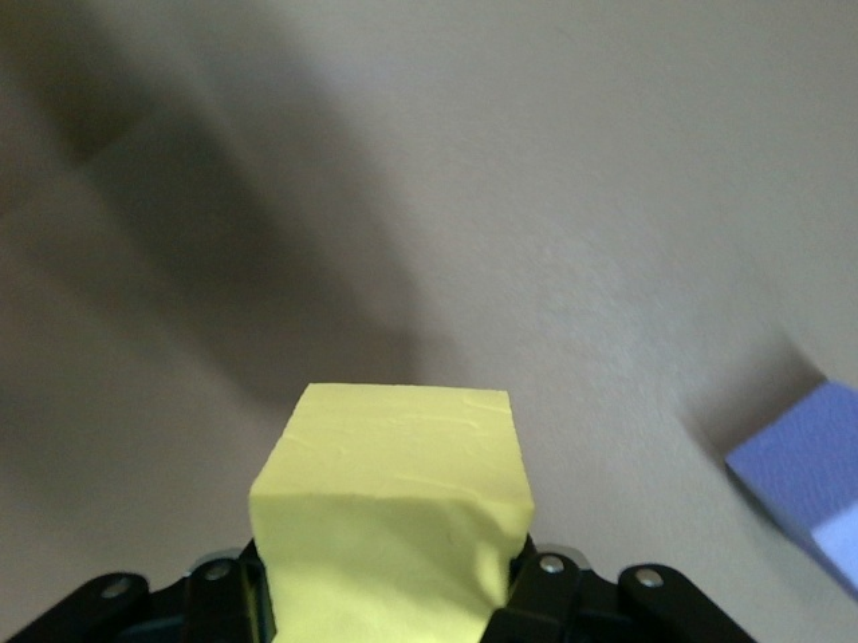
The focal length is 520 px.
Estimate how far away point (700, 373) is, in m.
0.231
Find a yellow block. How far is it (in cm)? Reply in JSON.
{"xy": [392, 503], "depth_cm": 10.7}
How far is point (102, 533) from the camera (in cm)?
25.2
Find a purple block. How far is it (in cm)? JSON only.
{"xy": [797, 465], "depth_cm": 21.1}
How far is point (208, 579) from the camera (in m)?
0.109
